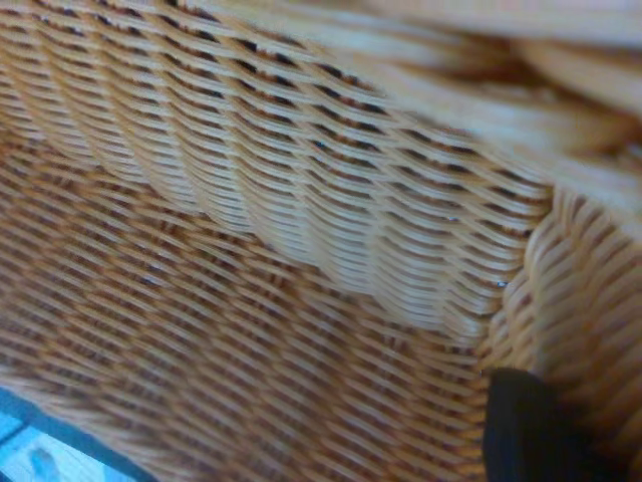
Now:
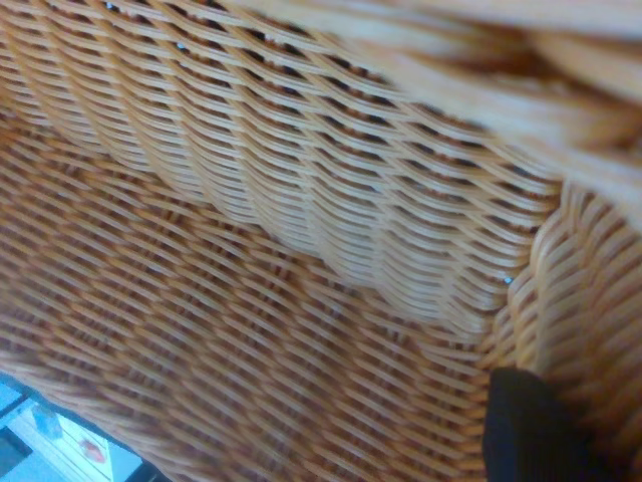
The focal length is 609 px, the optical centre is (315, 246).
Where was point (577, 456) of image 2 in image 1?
on the gripper
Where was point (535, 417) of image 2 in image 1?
on the gripper
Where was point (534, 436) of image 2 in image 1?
on the gripper
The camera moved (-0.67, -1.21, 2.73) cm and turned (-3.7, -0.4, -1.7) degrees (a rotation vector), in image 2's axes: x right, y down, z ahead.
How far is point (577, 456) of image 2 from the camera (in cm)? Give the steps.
Match in image 1: it moves with the camera, so can't triangulate
Depth: about 9.1 cm
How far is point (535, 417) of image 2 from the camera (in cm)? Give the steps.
Match in image 1: it moves with the camera, so can't triangulate
Depth: about 10.2 cm
